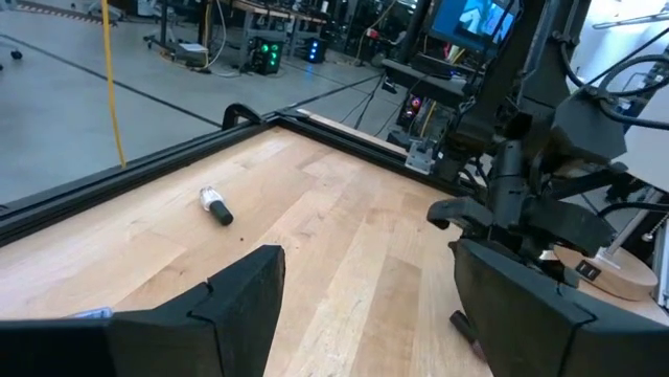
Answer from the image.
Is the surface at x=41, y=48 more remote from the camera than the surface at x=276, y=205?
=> yes
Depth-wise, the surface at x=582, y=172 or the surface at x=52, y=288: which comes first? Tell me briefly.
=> The surface at x=52, y=288, it seems.
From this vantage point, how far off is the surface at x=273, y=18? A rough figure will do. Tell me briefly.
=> Approximately 489 centimeters.
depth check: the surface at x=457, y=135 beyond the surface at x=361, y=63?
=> no
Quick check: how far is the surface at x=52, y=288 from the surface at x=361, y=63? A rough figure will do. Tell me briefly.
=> My estimate is 595 centimeters.
